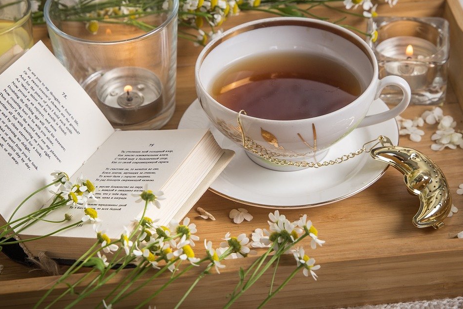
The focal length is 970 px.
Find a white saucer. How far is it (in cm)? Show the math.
Location: (303, 180)
Edge pixels: (179, 127), (386, 167)
Size in pixels = √((386 − 179)² + (167 − 127)²) = 211 px
True size ≈ 12.2 cm
Depth = focal length × true size / size in pixels = 970 × 12.2 / 211 = 56.1 cm
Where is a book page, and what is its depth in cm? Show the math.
Location: (128, 176)
Edge pixels: (24, 233), (204, 129)
Size in pixels = √((204 − 24)² + (233 − 129)²) = 208 px
True size ≈ 11.6 cm
Depth = focal length × true size / size in pixels = 970 × 11.6 / 208 = 54.1 cm
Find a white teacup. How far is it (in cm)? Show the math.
Location: (305, 129)
Edge pixels: (196, 79), (410, 97)
Size in pixels = √((410 − 196)² + (97 − 79)²) = 215 px
True size ≈ 12.4 cm
Depth = focal length × true size / size in pixels = 970 × 12.4 / 215 = 55.9 cm
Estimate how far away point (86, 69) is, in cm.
60.6
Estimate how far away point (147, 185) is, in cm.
51.9
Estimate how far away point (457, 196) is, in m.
0.570
